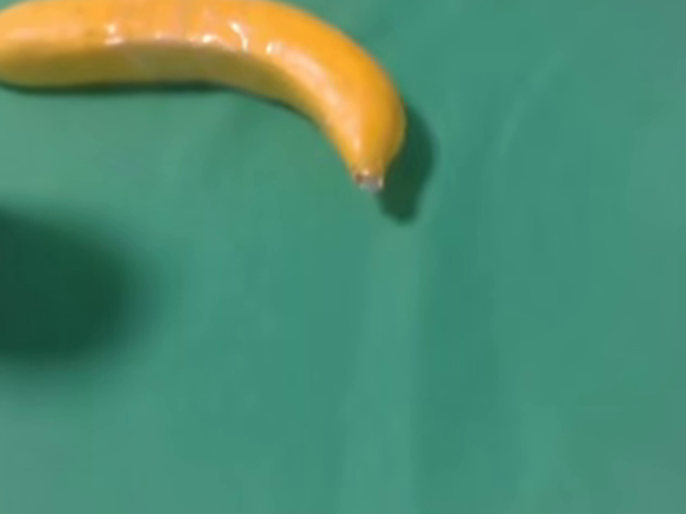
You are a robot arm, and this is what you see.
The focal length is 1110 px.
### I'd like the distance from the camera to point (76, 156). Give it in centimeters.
About 43.2 centimeters

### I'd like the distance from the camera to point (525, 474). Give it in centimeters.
About 36.5 centimeters

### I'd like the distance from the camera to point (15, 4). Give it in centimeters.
About 47.5 centimeters

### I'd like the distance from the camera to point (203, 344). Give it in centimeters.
About 38.8 centimeters

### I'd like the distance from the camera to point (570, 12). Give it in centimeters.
About 47.5 centimeters

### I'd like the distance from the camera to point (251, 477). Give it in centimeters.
About 36.2 centimeters

